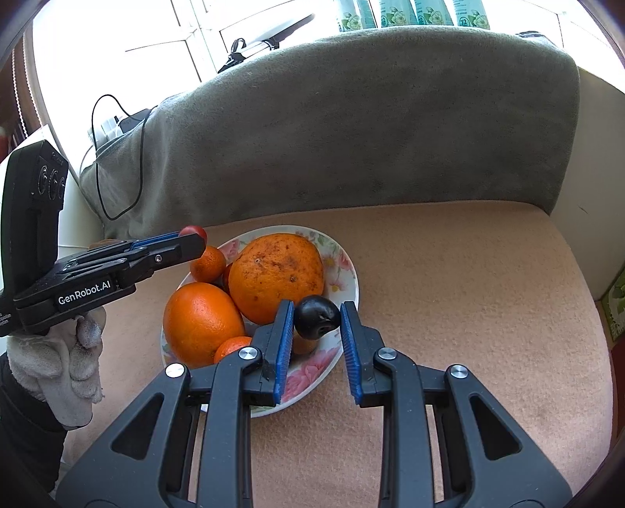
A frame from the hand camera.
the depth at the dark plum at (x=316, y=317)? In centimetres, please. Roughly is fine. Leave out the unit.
11
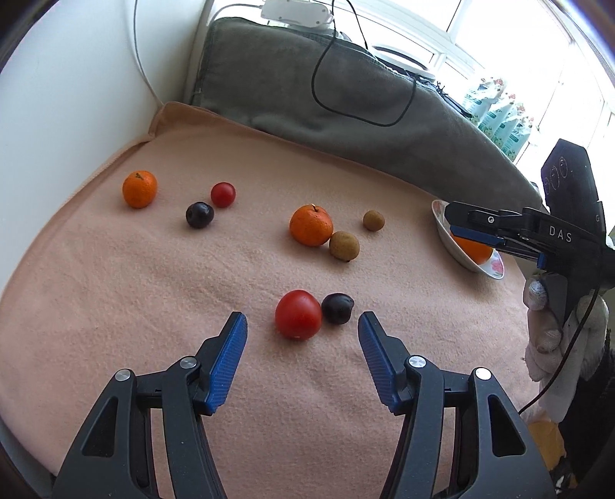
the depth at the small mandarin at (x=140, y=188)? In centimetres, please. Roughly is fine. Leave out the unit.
17
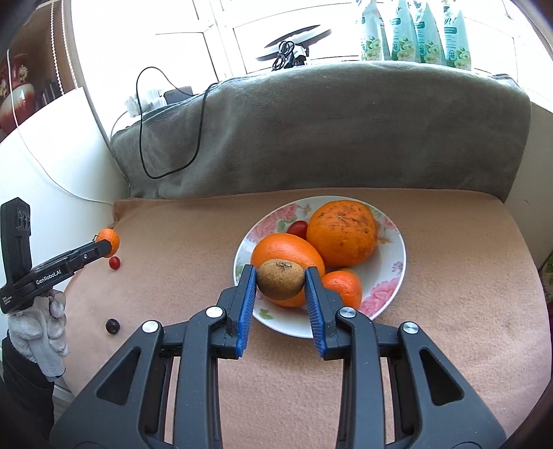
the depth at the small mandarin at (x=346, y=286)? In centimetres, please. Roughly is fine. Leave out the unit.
14
